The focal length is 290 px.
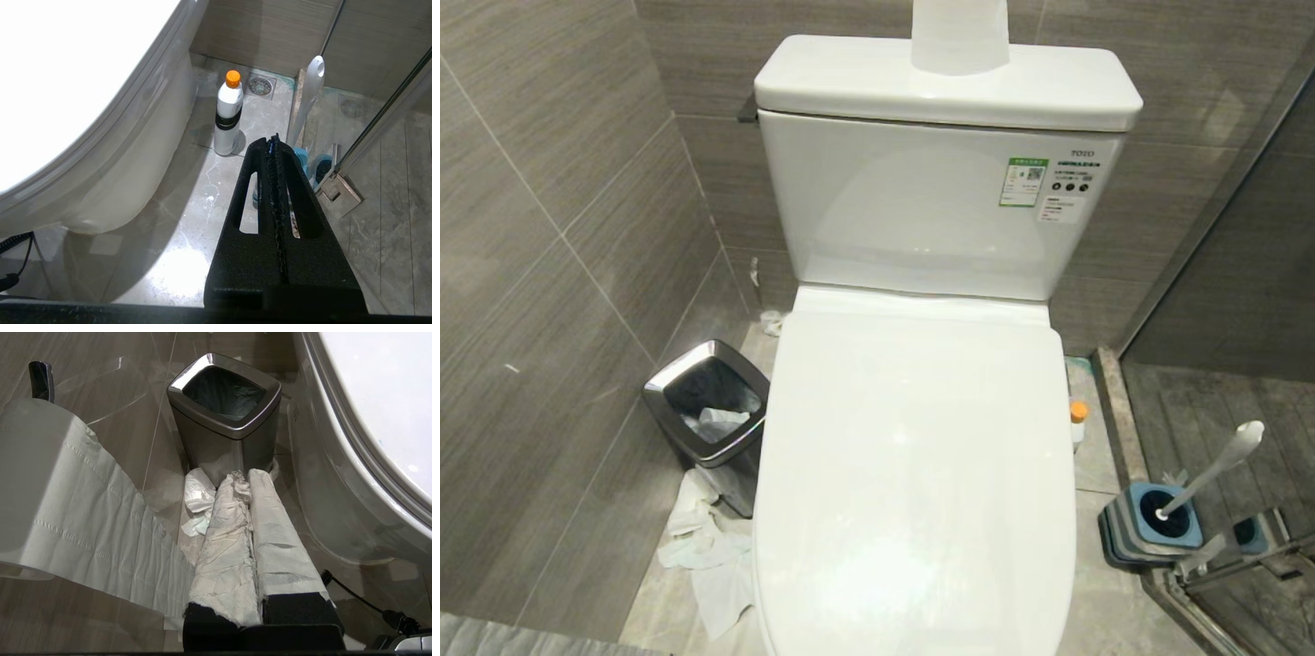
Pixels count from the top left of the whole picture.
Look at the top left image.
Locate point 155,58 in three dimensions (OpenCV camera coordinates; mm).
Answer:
(-88, -153, 438)

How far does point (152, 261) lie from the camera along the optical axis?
0.68 m

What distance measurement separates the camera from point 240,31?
869 mm

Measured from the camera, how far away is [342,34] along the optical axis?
75.2 cm

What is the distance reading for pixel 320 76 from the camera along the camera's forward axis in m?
0.41

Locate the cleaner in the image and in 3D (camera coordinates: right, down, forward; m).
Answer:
[226,115], at (0.025, -0.108, 0.666)

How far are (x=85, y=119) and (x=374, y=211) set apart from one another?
0.69 metres

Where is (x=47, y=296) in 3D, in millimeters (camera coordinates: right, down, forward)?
(-350, 282, 632)

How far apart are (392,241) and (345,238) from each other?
0.402ft

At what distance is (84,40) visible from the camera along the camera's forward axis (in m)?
0.40

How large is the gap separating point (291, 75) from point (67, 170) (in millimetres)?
798

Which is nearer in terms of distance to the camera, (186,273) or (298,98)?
(186,273)

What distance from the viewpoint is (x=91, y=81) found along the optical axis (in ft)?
1.23

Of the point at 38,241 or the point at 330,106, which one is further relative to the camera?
the point at 330,106

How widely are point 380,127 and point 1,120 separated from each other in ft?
1.43

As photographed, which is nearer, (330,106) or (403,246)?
(403,246)

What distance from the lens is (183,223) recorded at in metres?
0.72

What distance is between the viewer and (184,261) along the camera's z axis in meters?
0.68
